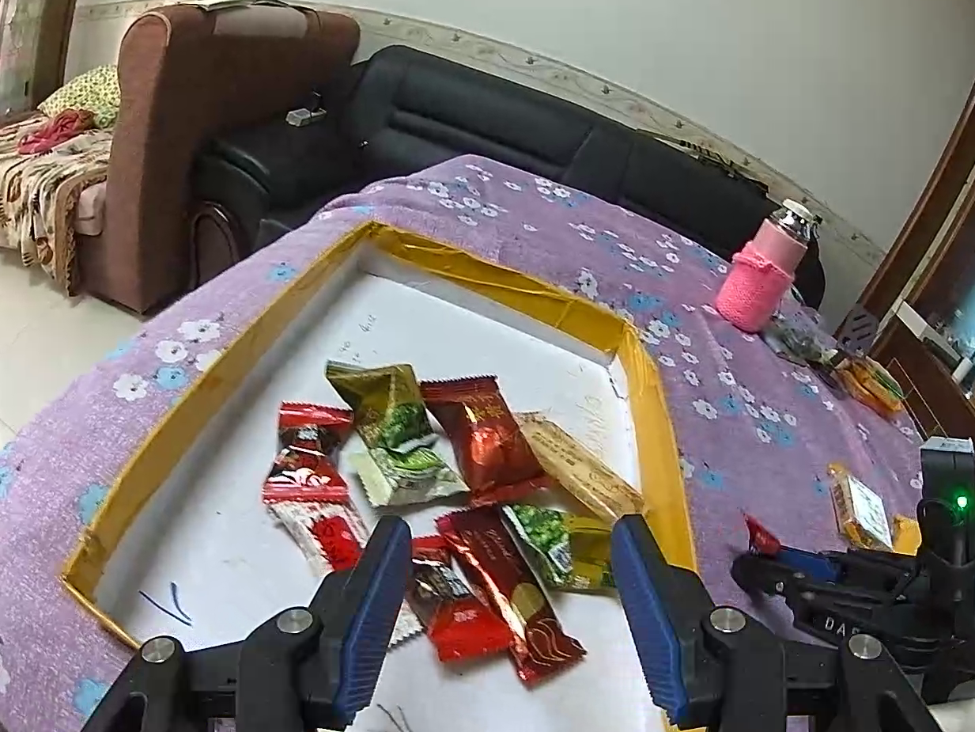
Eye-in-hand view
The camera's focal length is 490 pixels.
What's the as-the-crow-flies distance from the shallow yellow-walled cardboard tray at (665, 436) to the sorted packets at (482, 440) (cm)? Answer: 11.1 cm
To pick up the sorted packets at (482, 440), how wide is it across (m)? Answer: 0.034 m
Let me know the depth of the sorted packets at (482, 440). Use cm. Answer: 23.1 cm
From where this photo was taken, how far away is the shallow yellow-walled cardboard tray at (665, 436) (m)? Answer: 0.273 m
